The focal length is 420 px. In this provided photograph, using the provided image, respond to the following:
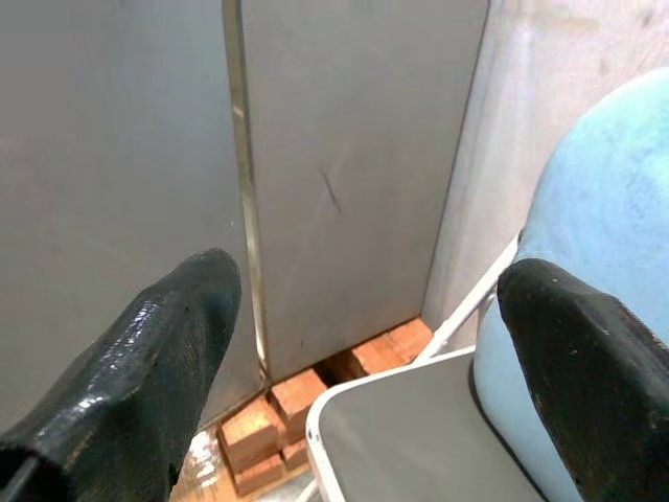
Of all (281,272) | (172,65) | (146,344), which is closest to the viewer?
(146,344)

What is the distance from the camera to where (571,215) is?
44.9cm

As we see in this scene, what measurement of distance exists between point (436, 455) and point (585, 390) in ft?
1.61

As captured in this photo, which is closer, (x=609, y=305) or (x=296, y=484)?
(x=609, y=305)

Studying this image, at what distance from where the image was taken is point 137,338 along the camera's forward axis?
6.4 cm

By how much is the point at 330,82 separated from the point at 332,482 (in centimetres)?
49.7

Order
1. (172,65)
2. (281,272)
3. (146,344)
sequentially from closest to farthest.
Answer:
(146,344) < (172,65) < (281,272)

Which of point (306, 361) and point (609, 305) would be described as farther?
point (306, 361)

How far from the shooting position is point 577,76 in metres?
0.59

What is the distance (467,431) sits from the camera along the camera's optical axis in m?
0.53

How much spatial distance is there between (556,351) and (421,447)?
1.611 ft

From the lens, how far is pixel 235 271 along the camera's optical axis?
0.336 ft

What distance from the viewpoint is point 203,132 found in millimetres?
525

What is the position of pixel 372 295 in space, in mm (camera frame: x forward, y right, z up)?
(876, 80, -98)

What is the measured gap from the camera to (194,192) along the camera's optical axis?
22.21 inches

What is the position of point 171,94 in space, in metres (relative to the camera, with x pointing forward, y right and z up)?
(0.487, -0.189, 0.179)

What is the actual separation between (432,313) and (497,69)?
0.55m

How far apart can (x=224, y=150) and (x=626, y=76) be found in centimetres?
52.6

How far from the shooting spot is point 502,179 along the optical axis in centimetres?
76.0

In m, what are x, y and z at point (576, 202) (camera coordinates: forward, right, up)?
(0.446, 0.259, 0.049)

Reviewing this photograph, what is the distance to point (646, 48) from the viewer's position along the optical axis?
506 millimetres

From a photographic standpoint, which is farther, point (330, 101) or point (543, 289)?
point (330, 101)

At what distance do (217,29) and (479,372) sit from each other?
519mm
